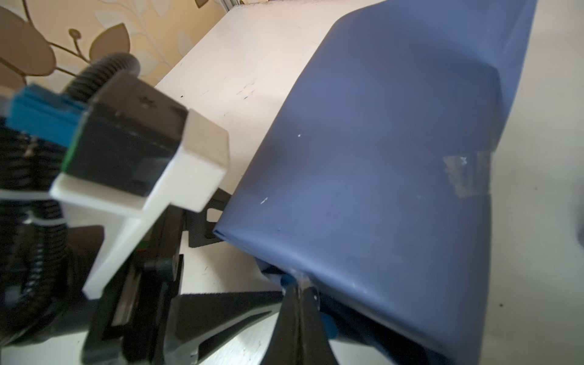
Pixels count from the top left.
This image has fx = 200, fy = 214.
Which is nearer to the camera, would you say: the surface at (417, 153) or the surface at (265, 110)?
the surface at (417, 153)
Which is nearer to the camera, would you say: the surface at (462, 36) or the surface at (149, 284)?
the surface at (149, 284)
Which is nearer to the camera, would you say: the surface at (505, 160) or the surface at (70, 24)?
the surface at (505, 160)
Now find how far the surface at (149, 284) is from the surface at (462, 36). In inches, please. No need to be exact.
10 in
What's the z-distance of the surface at (288, 313) from the camera? In inches, please. No need to be exact.
3 in
Please estimate how far the surface at (417, 153) lies from the surface at (288, 313). In inches, please. No need to be exact.
4 in
